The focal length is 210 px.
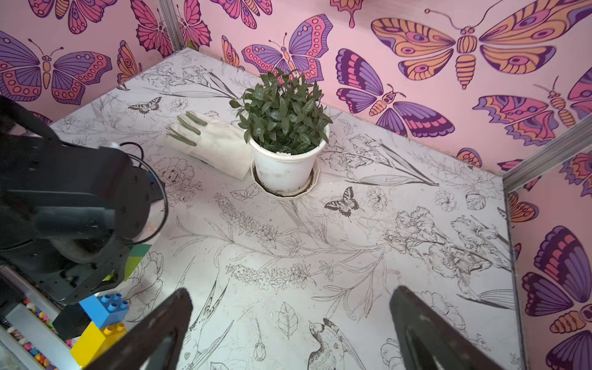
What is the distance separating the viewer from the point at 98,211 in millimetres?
146

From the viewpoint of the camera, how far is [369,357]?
13.33 inches

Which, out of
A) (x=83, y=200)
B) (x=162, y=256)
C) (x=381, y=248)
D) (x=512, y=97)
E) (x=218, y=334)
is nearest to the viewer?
(x=83, y=200)

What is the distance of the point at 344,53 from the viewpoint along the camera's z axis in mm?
585

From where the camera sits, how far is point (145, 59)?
0.748m

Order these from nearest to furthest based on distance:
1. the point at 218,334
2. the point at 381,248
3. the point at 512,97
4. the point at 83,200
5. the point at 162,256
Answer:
1. the point at 83,200
2. the point at 218,334
3. the point at 162,256
4. the point at 381,248
5. the point at 512,97

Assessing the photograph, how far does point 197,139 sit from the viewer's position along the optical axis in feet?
1.771

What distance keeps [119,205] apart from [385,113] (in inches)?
26.53

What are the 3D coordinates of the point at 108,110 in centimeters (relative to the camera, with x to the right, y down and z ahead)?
(-50.5, -18.2, 57.7)

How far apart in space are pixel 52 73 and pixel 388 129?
963 millimetres

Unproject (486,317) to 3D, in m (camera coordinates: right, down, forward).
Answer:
(0.362, 0.236, 0.384)

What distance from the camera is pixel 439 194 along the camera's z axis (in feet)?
1.735

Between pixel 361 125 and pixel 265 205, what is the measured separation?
0.387 metres

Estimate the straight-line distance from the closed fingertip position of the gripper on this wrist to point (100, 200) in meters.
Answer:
0.143

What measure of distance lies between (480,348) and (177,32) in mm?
1181

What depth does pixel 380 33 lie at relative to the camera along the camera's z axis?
1.700 ft

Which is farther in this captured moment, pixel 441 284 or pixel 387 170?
pixel 387 170

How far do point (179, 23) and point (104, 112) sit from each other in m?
0.432

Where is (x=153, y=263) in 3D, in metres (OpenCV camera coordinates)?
(-0.252, 0.142, 0.383)

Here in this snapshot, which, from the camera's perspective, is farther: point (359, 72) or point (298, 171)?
point (359, 72)

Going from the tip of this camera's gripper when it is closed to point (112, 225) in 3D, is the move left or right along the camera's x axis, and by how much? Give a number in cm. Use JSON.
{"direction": "left", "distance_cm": 13.2}

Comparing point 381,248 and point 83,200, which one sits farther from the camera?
point 381,248

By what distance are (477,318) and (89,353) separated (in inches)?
23.94

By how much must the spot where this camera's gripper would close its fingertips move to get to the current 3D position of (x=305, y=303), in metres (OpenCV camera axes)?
(0.025, 0.153, 0.277)

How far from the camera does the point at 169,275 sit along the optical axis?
37.5 cm

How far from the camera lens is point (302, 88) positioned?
373 millimetres

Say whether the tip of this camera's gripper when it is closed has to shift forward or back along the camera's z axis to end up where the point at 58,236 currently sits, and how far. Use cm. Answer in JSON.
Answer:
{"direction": "forward", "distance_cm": 5.4}
